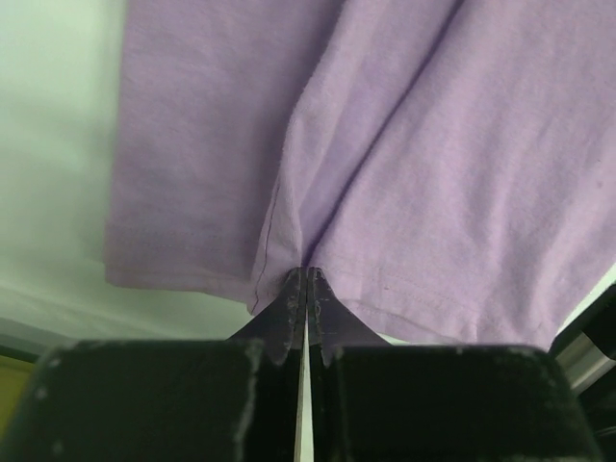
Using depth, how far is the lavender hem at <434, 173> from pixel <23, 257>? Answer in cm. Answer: approximately 18.5 cm
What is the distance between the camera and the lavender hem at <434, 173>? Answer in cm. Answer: approximately 15.1 cm
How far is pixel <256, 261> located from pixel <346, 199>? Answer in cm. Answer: approximately 4.8 cm
